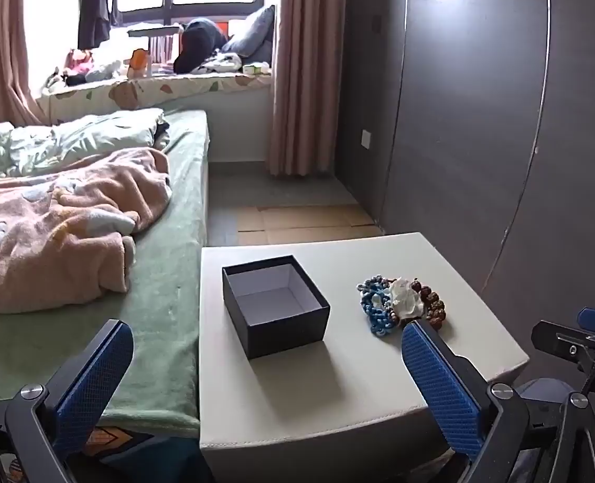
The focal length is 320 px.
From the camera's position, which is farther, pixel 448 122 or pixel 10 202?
pixel 448 122

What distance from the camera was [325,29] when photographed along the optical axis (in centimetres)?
151.8

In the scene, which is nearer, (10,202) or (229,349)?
(229,349)

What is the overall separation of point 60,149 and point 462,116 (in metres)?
1.301

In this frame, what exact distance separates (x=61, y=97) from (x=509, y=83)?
7.234ft

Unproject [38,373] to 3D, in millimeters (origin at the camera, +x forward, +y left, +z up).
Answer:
(277, 312, -170)

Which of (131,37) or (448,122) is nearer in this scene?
(448,122)

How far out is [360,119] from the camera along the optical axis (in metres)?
1.622

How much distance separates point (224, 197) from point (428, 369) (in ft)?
5.628

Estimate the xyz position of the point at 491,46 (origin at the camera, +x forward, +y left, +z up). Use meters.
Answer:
(0.681, -0.580, 0.544)

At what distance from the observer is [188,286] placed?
466 mm

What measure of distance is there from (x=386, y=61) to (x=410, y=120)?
0.350 m

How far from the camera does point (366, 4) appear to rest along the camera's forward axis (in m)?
1.311

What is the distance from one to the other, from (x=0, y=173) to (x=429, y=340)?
122.0 cm

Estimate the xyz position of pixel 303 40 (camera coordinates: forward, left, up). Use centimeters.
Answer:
(150.6, -5.5, 108.5)

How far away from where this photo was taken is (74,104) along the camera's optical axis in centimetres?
147.1

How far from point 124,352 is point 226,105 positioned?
188.2cm

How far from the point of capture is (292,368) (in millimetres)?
356

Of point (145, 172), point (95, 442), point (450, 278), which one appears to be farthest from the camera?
point (145, 172)

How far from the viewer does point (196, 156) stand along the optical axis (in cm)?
99.6

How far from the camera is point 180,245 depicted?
21.59 inches

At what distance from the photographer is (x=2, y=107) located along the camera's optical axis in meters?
1.221

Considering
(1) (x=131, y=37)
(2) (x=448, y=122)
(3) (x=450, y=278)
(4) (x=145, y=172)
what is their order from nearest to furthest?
1. (3) (x=450, y=278)
2. (4) (x=145, y=172)
3. (2) (x=448, y=122)
4. (1) (x=131, y=37)
